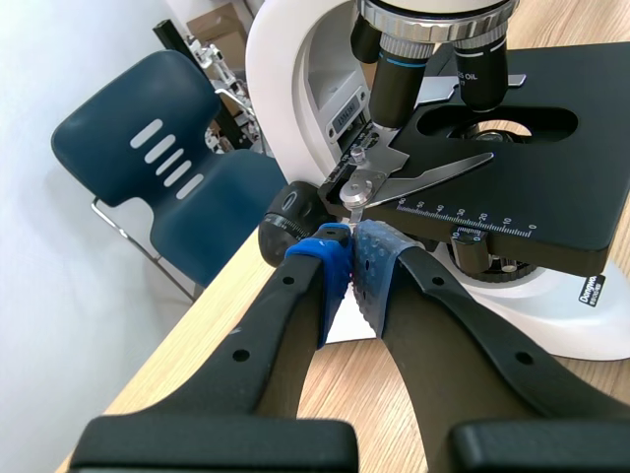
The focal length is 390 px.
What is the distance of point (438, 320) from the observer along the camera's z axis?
8.7 centimetres

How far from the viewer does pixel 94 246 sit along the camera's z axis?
1076 mm

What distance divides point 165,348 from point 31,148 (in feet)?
2.739

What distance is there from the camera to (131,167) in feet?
3.501

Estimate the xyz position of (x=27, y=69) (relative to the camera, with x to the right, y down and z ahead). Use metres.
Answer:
(-0.738, -0.442, 0.972)

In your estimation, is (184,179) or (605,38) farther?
(184,179)

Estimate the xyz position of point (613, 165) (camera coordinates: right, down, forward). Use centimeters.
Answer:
(12.1, -3.2, 15.6)

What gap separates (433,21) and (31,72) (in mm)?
1195

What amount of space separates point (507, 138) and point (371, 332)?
183mm

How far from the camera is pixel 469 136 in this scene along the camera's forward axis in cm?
22.5

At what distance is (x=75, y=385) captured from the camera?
1036 mm

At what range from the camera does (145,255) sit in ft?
3.654

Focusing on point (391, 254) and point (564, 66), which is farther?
point (564, 66)

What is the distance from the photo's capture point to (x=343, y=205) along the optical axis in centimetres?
21.4

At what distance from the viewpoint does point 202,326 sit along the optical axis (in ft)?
1.446

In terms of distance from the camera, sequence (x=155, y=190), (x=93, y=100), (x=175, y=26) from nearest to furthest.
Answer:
(x=93, y=100)
(x=155, y=190)
(x=175, y=26)

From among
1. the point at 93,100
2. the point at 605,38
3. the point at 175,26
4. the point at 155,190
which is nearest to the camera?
the point at 605,38

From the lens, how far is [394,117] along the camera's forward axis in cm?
18.2

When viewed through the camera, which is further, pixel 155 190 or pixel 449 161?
pixel 155 190

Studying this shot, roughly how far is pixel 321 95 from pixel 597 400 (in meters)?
0.221

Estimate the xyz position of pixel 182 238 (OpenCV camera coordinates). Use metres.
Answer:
(-0.394, -0.013, 1.124)

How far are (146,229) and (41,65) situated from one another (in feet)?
1.638

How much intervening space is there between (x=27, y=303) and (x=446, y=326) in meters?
1.148
